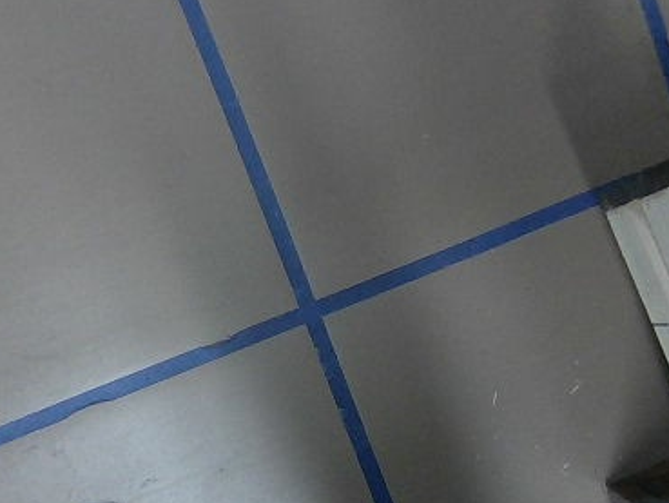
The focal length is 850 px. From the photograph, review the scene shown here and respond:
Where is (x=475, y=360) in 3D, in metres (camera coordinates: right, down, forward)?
(0.079, 0.061, 0.474)

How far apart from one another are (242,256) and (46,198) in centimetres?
10.7

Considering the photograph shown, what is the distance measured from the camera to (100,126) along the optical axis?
1.478 ft

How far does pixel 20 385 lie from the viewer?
1.467ft

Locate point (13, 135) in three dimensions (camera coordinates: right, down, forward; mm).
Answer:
(-168, -61, 446)

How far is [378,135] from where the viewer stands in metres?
0.467

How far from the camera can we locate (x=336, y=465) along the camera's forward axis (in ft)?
1.528

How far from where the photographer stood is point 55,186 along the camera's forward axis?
448 mm

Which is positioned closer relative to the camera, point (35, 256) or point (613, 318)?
point (35, 256)

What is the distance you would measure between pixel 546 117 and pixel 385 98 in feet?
0.297

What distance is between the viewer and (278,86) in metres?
0.461

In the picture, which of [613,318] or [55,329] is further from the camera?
[613,318]

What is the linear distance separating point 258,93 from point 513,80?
5.52 inches

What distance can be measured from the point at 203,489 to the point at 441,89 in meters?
0.254

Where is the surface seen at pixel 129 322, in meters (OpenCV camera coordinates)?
(-0.110, 0.038, 0.453)

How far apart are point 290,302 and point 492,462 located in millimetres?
146

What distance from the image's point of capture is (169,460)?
0.456 meters

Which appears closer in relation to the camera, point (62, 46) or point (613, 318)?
point (62, 46)

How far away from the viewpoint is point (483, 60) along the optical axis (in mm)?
472

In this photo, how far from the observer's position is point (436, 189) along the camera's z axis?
0.470 meters

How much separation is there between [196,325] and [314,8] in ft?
0.596
